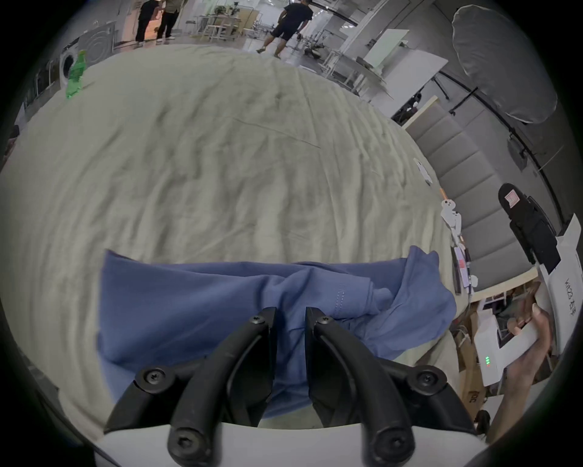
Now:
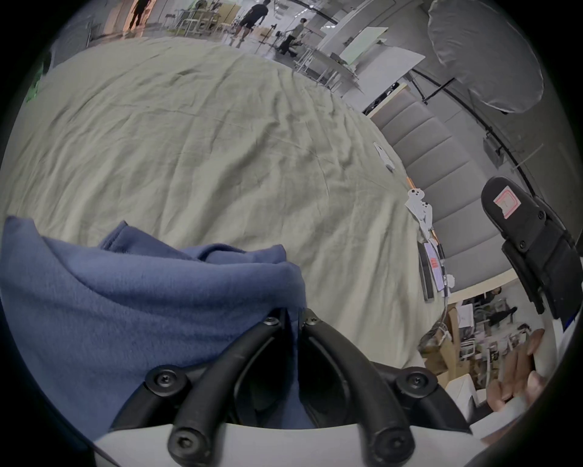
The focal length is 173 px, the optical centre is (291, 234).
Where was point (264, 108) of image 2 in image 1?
[348, 138]
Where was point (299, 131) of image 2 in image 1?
[374, 159]
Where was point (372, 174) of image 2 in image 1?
[418, 191]
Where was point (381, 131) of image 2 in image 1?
[418, 146]
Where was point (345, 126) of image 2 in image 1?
[394, 146]
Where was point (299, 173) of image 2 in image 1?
[384, 196]
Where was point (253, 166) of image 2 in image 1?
[364, 193]
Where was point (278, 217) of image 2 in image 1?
[383, 229]
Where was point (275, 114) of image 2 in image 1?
[357, 144]
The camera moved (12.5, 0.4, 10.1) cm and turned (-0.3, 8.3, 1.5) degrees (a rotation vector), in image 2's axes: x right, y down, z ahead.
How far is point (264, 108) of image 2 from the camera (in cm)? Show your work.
Match in image 1: (348, 138)
Lens distortion: too large to triangulate
Depth by eye ≈ 25.9 cm
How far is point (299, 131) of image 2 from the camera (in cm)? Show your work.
Match in image 1: (374, 159)
Lens distortion: too large to triangulate
Depth by eye ≈ 28.3 cm
